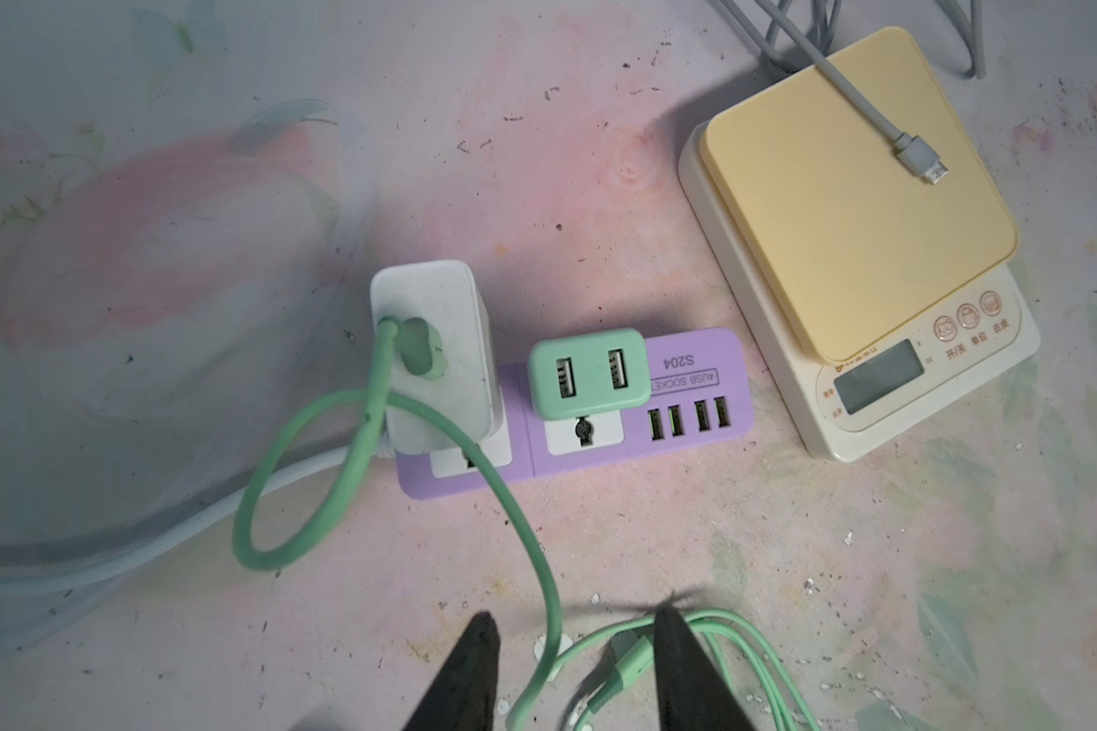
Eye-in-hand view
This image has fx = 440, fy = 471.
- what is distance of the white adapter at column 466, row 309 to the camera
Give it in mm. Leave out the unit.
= 132
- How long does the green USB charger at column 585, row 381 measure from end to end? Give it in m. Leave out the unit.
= 0.040
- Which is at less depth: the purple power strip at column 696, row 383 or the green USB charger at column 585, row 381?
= green USB charger
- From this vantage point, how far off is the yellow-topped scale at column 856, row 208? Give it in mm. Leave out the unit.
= 206
